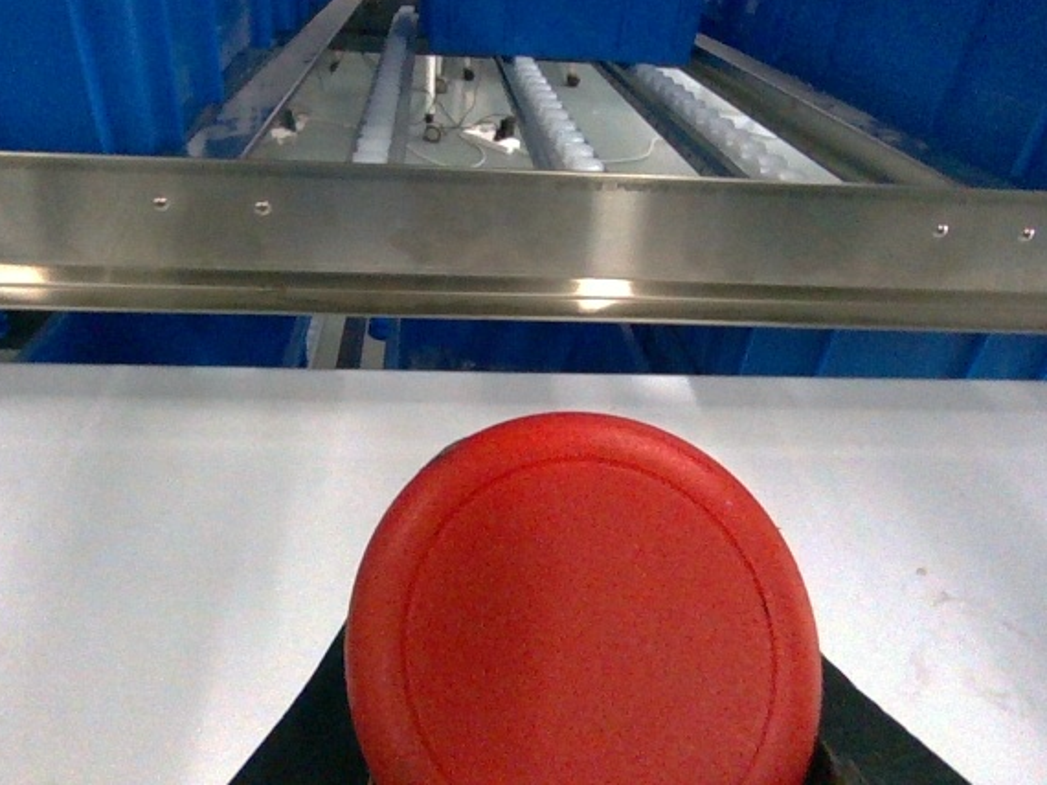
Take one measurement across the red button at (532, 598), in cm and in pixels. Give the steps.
Actual size ~ 3.9 cm
Opposite edges: (351, 598), (809, 598)
Size in the image = 809 - 351 = 458 px
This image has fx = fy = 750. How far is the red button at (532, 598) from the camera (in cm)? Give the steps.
Depth = focal length * actual size / size in the image = 750 * 3.9 / 458 = 6.4 cm
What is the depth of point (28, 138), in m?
0.414
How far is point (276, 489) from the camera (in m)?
0.463
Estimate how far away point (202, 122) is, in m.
0.479
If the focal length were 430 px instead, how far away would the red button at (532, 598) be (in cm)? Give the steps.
Depth = focal length * actual size / size in the image = 430 * 3.9 / 458 = 3.7 cm
